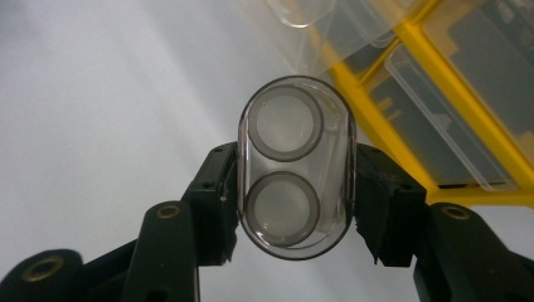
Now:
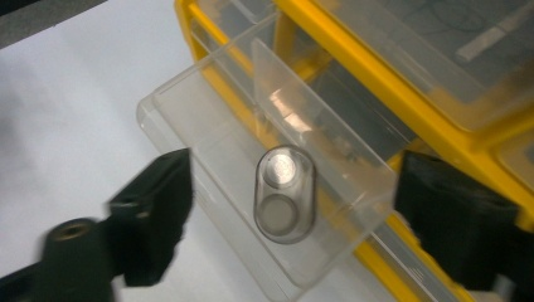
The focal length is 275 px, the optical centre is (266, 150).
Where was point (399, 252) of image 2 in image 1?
[429, 100]
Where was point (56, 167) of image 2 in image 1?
[52, 16]
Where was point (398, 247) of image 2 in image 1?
[429, 93]
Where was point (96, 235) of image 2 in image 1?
on the gripper
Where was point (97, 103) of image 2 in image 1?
out of view
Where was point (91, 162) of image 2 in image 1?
[91, 14]
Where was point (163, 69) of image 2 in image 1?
out of view
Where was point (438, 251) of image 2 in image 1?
on the gripper
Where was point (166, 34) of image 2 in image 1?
out of view
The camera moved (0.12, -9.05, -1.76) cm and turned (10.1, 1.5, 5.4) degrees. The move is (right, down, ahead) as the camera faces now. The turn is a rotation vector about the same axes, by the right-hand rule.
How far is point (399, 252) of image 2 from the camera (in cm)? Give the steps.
Match in image 1: (429, 100)
Lens distortion: small
With the camera's turn undone = (429, 100) rotated by (-10.1, -1.5, -5.4) degrees = (413, 135)
Parallax in y = 135 − 252 = -117 px
Pixels from centre = 135 − 150 = -15 px
Depth = (focal length × move down − pixels from centre × move ahead) / parallax = (275 × (-9.05) − (-15) × (-1.76)) / (-117) = (-2488.75 − 26.4) / (-117) = -2515.15 / (-117) = 21.5 cm
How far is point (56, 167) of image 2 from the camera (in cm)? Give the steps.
Match in image 1: (52, 16)
Lens distortion: small
With the camera's turn undone = (52, 16) rotated by (-10.1, -1.5, -5.4) degrees = (45, 89)
Parallax in y = 89 − 167 = -78 px
Pixels from centre = 89 − 150 = -61 px
Depth = (focal length × move down − pixels from centre × move ahead) / parallax = (275 × (-9.05) − (-61) × (-1.76)) / (-78) = (-2488.75 − 107.36) / (-78) = -2596.11 / (-78) = 33.3 cm
